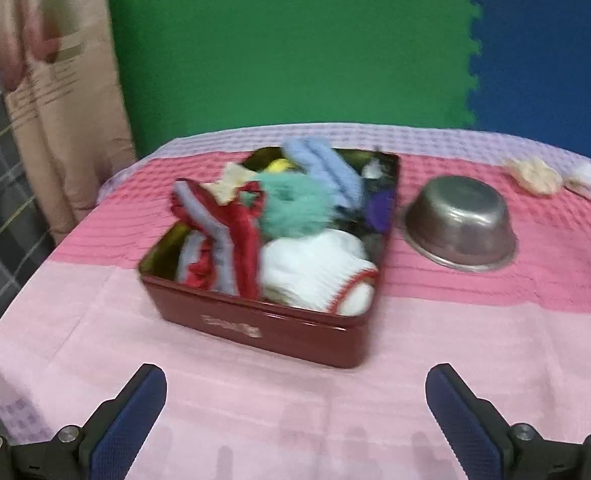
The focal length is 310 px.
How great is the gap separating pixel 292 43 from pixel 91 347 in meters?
0.581

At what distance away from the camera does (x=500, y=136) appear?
49.8cm

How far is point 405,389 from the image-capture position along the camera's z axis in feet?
0.552

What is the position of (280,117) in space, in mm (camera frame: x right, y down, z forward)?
(-31, -253, 611)

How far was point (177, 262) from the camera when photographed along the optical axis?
25.6 centimetres

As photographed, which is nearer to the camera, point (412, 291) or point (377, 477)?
point (377, 477)

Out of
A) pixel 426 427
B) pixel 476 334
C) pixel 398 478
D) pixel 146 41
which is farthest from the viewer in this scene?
pixel 146 41

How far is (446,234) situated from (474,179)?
89 millimetres

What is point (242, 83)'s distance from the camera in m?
0.582

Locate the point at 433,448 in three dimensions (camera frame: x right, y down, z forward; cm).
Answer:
(7.9, 11.5, 13.4)

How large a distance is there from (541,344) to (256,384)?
0.213 m

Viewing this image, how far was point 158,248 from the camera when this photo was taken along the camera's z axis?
23.8cm

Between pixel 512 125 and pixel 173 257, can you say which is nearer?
pixel 173 257

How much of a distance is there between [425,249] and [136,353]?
0.849 ft

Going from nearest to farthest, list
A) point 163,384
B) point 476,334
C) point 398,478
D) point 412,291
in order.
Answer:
point 163,384, point 398,478, point 476,334, point 412,291

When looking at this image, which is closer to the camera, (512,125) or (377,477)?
(377,477)

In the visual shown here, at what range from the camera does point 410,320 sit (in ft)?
0.689

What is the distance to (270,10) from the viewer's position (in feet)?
1.566

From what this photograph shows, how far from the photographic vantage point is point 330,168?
0.958ft

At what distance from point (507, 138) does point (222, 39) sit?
0.595m

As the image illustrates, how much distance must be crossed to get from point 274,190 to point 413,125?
1.391 ft

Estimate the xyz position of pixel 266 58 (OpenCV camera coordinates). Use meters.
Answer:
(-0.056, -0.362, 0.543)

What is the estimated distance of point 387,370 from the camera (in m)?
0.181
